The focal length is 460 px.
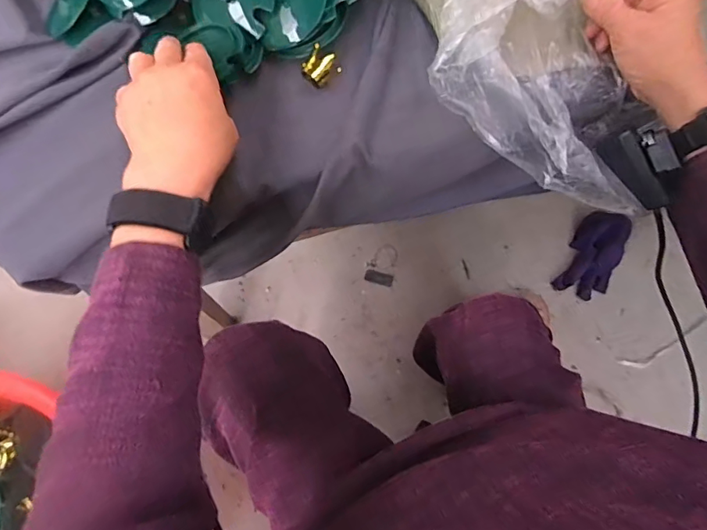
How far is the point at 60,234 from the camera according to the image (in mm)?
373

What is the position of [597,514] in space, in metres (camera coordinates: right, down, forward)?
(0.128, 0.130, 0.240)

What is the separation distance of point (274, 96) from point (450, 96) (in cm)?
15.1

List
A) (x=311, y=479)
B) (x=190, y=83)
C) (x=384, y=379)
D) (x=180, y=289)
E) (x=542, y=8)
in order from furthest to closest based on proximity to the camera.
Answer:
1. (x=384, y=379)
2. (x=311, y=479)
3. (x=542, y=8)
4. (x=190, y=83)
5. (x=180, y=289)

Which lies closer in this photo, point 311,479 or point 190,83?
point 190,83

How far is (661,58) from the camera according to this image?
1.124ft

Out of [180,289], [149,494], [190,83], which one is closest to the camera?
[149,494]

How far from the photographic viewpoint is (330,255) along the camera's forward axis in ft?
2.82

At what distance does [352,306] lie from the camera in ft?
2.73

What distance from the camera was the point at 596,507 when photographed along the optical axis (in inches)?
9.65

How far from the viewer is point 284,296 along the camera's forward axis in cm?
84.3

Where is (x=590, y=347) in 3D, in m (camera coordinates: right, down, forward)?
(0.410, 0.142, 0.795)

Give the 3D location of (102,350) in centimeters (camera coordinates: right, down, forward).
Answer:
(-13.7, 4.6, 25.1)

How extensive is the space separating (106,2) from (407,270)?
23.20 inches

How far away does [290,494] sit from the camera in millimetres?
413

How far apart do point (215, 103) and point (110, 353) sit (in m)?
0.18

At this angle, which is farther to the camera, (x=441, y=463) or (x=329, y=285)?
(x=329, y=285)

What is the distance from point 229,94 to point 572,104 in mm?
293

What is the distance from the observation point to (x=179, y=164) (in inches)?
11.70

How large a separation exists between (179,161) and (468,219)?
64.7 cm

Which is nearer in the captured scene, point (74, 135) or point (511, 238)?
point (74, 135)

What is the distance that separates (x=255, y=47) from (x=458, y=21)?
17.1 cm

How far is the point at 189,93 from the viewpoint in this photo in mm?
313
